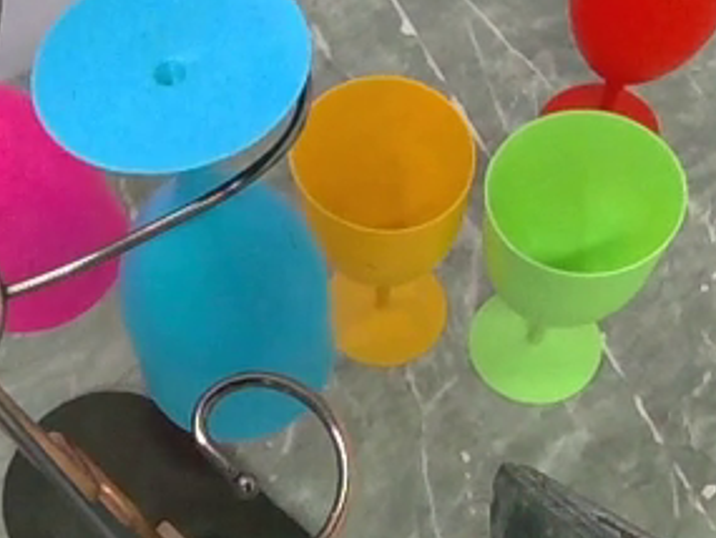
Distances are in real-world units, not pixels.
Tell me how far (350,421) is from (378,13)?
29.8 cm

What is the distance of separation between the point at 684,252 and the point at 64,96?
445mm

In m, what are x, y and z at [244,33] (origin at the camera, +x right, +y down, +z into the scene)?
(-0.031, -0.062, 0.267)

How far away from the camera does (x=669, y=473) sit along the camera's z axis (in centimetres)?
55.0

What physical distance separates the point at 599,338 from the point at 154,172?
39.3 cm

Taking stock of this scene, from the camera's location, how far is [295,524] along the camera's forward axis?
1.721 feet

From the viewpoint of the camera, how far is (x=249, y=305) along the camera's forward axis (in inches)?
13.51

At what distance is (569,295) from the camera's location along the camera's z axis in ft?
1.451

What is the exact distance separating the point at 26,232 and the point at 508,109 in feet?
1.246

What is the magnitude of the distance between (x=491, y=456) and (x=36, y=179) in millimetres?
307

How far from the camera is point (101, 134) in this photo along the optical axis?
0.834 feet

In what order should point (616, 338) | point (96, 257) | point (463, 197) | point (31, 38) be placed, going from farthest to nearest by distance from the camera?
1. point (31, 38)
2. point (616, 338)
3. point (463, 197)
4. point (96, 257)

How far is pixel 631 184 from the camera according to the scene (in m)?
0.480

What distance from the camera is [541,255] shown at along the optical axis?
529 mm

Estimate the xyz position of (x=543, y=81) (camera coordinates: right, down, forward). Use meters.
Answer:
(0.118, -0.120, 0.674)

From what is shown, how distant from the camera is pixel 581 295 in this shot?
442mm

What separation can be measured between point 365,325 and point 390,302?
2.1cm

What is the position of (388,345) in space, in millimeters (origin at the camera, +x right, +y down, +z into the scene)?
(16, 46, 584)

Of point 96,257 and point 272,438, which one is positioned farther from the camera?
point 272,438

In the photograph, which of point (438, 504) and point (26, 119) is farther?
point (438, 504)

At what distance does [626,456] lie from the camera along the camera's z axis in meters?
0.555

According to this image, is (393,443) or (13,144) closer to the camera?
(13,144)

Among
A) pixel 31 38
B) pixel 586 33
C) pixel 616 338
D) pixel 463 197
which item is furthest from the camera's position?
pixel 31 38
